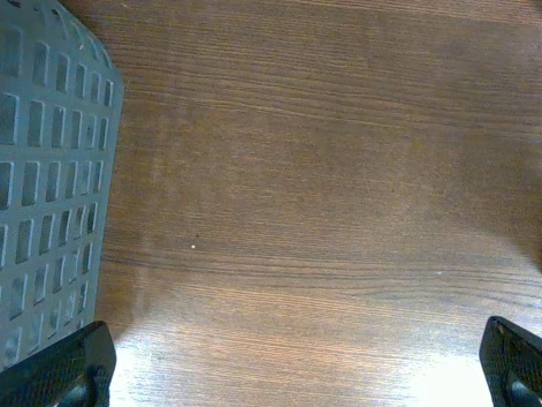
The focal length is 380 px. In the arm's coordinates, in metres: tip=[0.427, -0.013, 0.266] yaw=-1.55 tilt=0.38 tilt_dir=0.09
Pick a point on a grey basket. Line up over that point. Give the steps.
Grey basket: at (27, 81)
Where the gripper would land: (306, 221)
Error right in the picture ~ -0.161 m
Error up in the picture ~ 0.095 m
Picture right, in the arm's axes = (cos(yaw), sin(yaw)) = (cos(-1.55), sin(-1.55)) = (0.021, -1.000)
Picture up, in the arm's axes = (-sin(yaw), cos(yaw)) = (1.000, 0.021)
Move = error right * picture right + error up * picture up = -0.161 * (0.021, -1.000) + 0.095 * (1.000, 0.021) = (0.092, 0.163) m
New position = tip + move = (0.427, -0.013) + (0.092, 0.163) = (0.519, 0.150) m
Length of the move = sqrt(0.092**2 + 0.163**2) = 0.187 m
Lined up before the move (within 0.02 m)? 0.187 >= 0.02, so no
